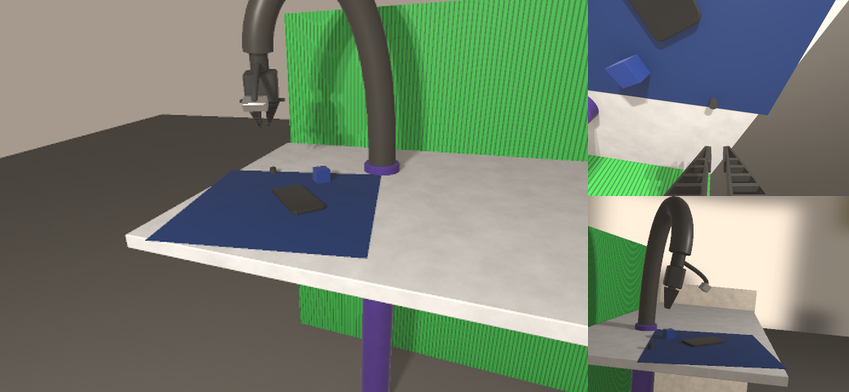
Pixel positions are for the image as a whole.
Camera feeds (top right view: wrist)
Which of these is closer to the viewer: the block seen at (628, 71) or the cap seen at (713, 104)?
block
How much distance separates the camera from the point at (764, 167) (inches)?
82.0
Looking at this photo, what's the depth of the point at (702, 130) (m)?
0.298
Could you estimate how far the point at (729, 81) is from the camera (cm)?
21.8
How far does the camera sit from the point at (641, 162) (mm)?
381
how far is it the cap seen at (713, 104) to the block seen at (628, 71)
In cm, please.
13.7
